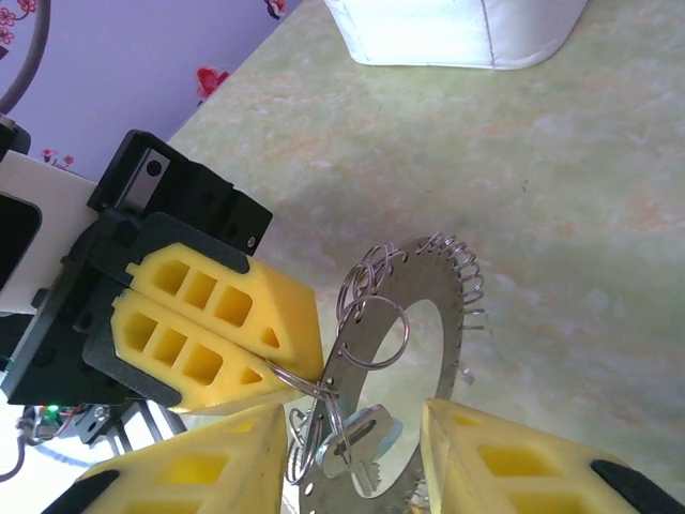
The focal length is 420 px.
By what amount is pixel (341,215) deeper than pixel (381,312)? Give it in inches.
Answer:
10 inches.
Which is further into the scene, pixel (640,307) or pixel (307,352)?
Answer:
Pixel (640,307).
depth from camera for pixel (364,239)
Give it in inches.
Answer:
15 inches.
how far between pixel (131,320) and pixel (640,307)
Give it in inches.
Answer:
11 inches.
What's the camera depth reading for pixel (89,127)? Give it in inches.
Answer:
25 inches.
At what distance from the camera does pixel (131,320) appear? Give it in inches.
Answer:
5 inches.
